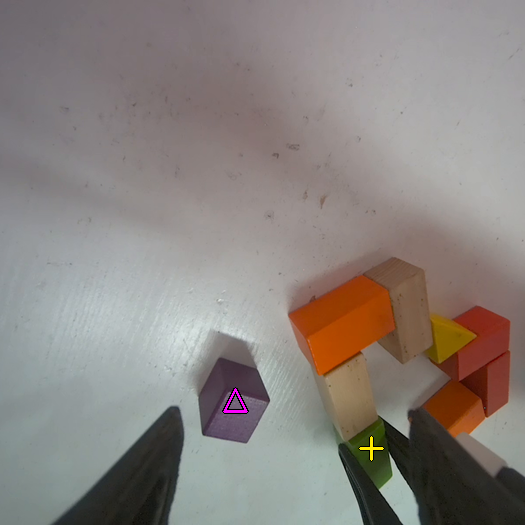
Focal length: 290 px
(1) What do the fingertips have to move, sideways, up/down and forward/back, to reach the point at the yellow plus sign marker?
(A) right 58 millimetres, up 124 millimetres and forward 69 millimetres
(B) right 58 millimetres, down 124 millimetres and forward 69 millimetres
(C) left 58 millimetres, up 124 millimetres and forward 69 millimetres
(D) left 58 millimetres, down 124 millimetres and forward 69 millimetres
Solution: B
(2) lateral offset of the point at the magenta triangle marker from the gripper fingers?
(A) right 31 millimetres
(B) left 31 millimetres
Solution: B
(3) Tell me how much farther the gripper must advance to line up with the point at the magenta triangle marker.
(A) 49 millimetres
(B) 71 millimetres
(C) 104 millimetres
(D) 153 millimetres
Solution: A
